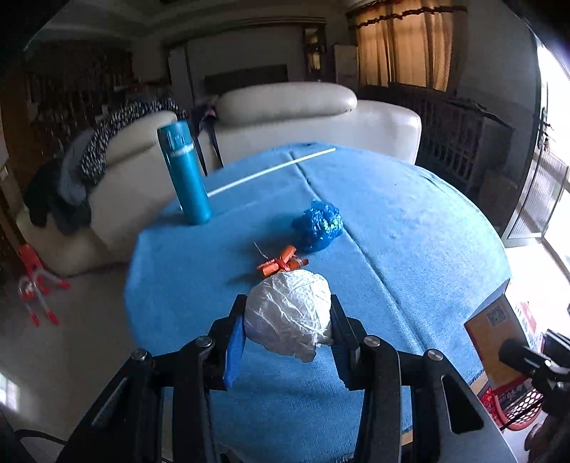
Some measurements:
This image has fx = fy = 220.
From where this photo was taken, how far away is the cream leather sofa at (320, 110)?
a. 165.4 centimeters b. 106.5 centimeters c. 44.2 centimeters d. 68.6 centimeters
d
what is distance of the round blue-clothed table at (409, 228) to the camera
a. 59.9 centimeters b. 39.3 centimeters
b
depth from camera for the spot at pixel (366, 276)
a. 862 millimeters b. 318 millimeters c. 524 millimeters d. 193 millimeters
b
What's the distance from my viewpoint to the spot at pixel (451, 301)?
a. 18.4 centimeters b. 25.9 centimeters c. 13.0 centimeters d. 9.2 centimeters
b
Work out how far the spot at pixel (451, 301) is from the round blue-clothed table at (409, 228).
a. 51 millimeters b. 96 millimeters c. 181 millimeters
c
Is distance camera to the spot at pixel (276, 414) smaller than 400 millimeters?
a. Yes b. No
a
